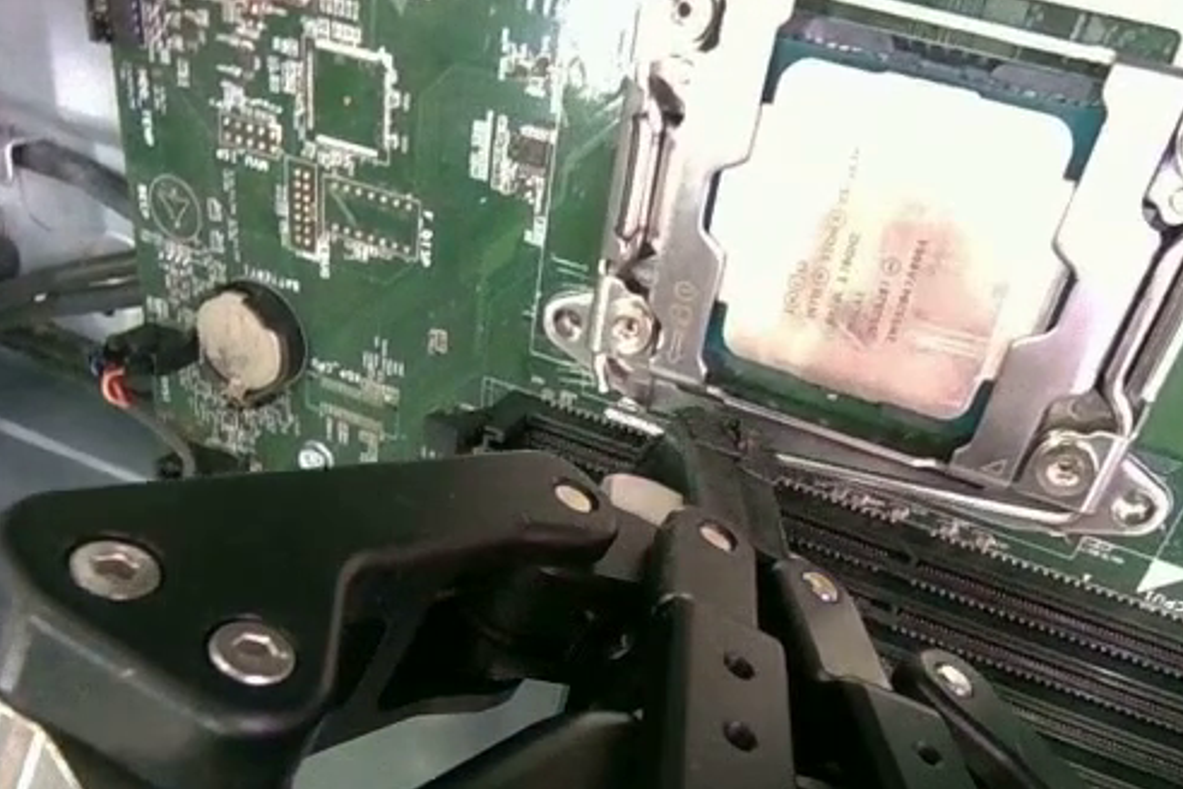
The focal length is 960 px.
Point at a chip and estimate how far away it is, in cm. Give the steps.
Location: (883, 227)
Edge pixels: (716, 193), (1060, 283)
Size in the image = √((1060 - 716)² + (283 - 193)²) = 356 px
Actual size ≈ 4.9 cm
Distance from the camera = focal length × actual size / size in the image = 960 × 4.9 / 356 = 13.2 cm
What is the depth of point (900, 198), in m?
0.13
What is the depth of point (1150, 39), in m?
0.11
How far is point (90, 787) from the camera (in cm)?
6.6
